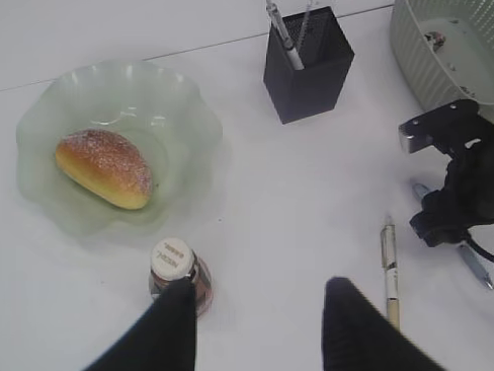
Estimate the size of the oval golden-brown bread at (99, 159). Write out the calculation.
Actual size ≈ 10.9 cm
Opposite edges: (62, 138), (151, 189)
Size in pixels = sqrt((151 - 62)^2 + (189 - 138)^2) = 103 px
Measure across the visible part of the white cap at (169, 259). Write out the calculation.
Actual size ≈ 3.3 cm
Opposite edges: (151, 259), (194, 259)
Size in pixels = 194 - 151 = 43 px
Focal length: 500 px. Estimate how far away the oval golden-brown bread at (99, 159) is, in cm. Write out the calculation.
Depth = focal length * actual size / size in pixels = 500 * 10.9 / 103 = 52.9 cm
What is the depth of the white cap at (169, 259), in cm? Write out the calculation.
Depth = focal length * actual size / size in pixels = 500 * 3.3 / 43 = 38.4 cm
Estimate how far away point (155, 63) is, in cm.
64.8
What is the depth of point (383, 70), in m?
0.663
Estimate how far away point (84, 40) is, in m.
0.659
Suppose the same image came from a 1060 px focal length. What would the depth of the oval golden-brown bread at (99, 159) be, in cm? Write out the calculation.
Depth = focal length * actual size / size in pixels = 1060 * 10.9 / 103 = 112.2 cm
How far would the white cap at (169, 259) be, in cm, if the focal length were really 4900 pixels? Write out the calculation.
Depth = focal length * actual size / size in pixels = 4900 * 3.3 / 43 = 376.0 cm
